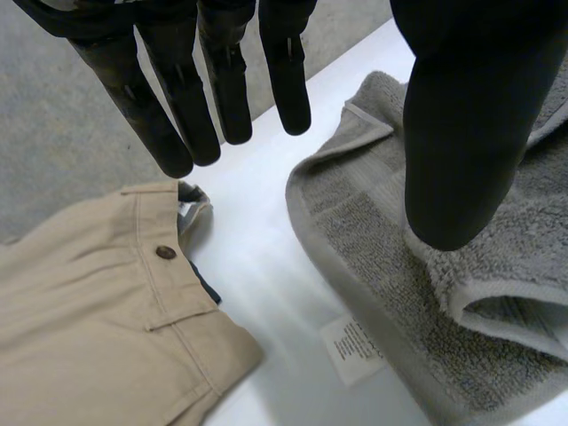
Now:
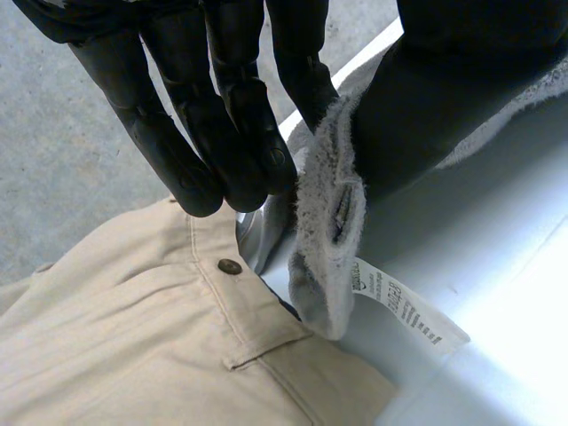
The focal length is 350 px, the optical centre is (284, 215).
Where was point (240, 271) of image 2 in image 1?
[173, 256]
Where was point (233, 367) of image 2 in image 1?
[151, 330]
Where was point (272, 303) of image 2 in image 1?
[194, 284]
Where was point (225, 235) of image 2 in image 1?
[167, 224]
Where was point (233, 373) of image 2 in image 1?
[150, 333]
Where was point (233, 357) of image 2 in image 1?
[152, 322]
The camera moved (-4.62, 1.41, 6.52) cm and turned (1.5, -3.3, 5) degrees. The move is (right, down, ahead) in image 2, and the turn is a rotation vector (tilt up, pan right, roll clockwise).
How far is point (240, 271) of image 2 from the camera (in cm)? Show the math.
In image 1: (173, 256)
Lens distortion: small
With the camera's turn undone = (173, 256) rotated by (-1.5, 3.3, -5) degrees = (199, 273)
Parallax in x = 199 - 240 = -41 px
Pixels from centre = 199 - 284 = -85 px
Depth = (focal length * move right - pixels from centre * move ahead) / parallax = (350 * (-4.62) - (-85) * 6.52) / (-41) = (-1617 - (-554.2)) / (-41) = -1062.8 / (-41) = 25.9 cm
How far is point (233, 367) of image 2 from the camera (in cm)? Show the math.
In image 1: (151, 330)
Lens distortion: small
With the camera's turn undone = (151, 330) rotated by (-1.5, 3.3, -5) degrees = (183, 348)
Parallax in x = 183 - 233 = -50 px
Pixels from centre = 183 - 284 = -101 px
Depth = (focal length * move right - pixels from centre * move ahead) / parallax = (350 * (-4.62) - (-101) * 6.52) / (-50) = (-1617 - (-658.52)) / (-50) = -958.48 / (-50) = 19.2 cm
